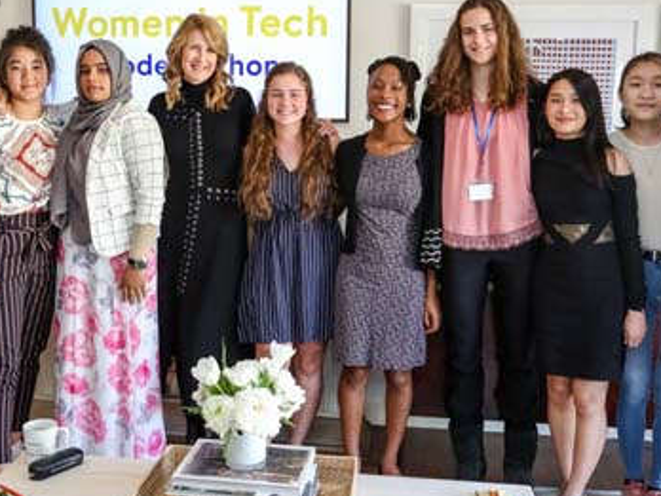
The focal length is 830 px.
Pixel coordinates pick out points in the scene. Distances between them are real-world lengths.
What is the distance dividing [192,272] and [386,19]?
1530 millimetres

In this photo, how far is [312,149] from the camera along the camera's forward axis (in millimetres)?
2667

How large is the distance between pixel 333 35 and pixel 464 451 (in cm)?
182

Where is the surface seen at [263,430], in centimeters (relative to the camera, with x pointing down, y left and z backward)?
(39, 14, -177)

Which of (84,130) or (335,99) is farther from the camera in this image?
(335,99)

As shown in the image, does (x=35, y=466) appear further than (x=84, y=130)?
No

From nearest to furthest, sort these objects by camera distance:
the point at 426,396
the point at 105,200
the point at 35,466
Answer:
the point at 35,466, the point at 105,200, the point at 426,396

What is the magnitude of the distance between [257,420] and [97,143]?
117 centimetres

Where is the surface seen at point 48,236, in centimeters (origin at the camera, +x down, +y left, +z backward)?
(-4, 91, -267)

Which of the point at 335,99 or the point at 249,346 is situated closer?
the point at 249,346

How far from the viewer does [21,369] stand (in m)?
2.71

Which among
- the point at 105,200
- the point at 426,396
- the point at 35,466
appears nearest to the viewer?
the point at 35,466

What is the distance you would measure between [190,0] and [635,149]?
2.00 meters

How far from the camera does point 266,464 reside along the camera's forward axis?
1.88 metres

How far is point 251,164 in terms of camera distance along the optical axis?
8.63 feet

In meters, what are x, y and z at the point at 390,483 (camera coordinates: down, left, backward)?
(0.58, -0.15, -2.05)

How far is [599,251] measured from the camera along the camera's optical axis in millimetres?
2463

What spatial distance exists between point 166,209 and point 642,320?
1531mm

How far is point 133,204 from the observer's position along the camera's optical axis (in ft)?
8.57

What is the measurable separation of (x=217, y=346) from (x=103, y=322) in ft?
1.24

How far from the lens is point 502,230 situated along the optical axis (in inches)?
102

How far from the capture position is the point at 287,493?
5.74ft

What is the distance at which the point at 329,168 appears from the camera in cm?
268
